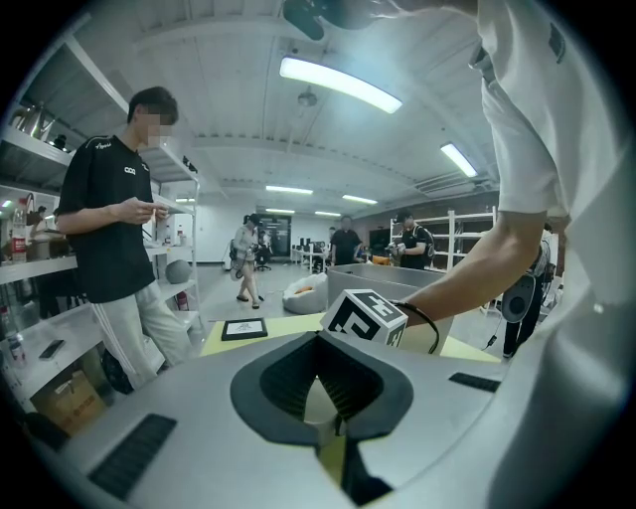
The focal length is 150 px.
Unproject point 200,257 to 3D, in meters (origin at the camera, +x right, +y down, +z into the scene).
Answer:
(-4.318, 0.103, 4.788)

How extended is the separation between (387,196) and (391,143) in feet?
9.452

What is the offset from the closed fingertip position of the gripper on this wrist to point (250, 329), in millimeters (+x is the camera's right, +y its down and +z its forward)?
(-245, 216, 378)

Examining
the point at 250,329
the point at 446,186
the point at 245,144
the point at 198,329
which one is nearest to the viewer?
the point at 250,329

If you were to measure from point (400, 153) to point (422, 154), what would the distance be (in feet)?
1.482

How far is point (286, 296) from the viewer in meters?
2.391

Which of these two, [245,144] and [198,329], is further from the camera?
[245,144]

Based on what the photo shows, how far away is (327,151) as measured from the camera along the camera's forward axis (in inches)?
104.50

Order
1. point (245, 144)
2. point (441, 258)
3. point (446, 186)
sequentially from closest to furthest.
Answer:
point (245, 144), point (446, 186), point (441, 258)

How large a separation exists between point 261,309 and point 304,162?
3.250 metres

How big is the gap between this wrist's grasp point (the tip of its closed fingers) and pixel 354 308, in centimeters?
6.2

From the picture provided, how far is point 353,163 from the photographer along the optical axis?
9.377 ft

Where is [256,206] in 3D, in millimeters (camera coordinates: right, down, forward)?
(-2357, -1943, 5577)

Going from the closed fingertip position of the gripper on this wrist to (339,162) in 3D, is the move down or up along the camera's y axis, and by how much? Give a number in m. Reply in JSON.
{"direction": "up", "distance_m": 1.968}

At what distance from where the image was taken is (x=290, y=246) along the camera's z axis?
6.323 meters

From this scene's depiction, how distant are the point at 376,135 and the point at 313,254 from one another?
3.982 meters

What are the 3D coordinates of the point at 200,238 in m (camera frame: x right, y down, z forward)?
(-4.257, -0.629, 4.703)

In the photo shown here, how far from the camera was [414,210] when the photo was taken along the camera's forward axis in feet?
14.019

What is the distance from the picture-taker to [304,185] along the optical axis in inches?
179.90

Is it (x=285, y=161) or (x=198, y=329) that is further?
(x=285, y=161)

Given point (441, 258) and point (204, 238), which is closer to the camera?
point (441, 258)

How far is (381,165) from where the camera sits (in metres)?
3.035

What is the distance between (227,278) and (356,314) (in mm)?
4815

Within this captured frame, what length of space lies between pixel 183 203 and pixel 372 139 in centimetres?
591.8

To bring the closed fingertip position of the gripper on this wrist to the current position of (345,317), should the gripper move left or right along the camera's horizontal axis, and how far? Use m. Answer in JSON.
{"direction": "right", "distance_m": 0.026}

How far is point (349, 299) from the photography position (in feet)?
0.551

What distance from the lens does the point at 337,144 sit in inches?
96.34
